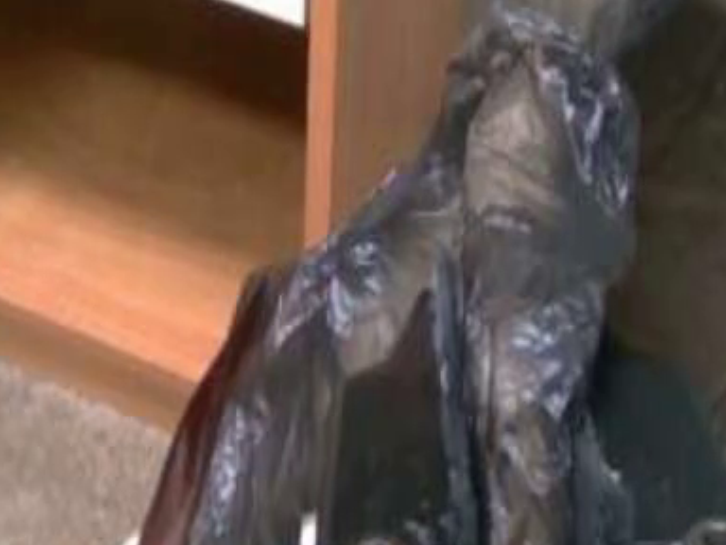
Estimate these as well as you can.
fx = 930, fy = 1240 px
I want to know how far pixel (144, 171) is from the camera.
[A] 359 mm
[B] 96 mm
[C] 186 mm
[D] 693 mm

D

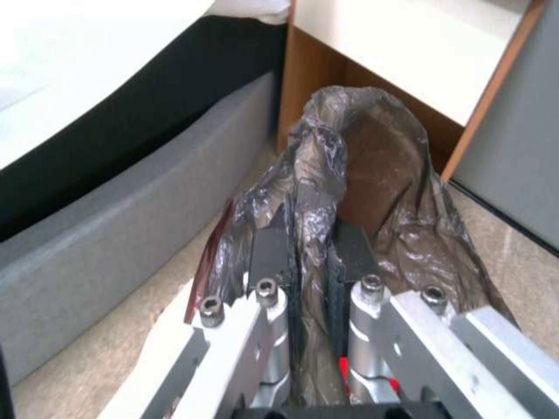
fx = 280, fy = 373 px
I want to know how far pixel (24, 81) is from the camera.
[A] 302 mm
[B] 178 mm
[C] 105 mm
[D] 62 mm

A

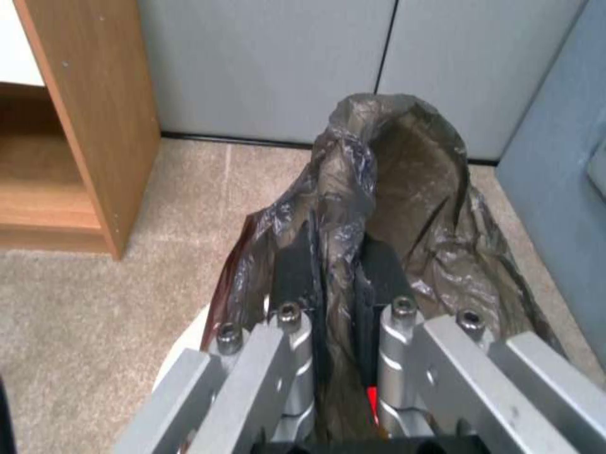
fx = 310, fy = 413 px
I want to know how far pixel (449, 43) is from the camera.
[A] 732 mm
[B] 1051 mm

A

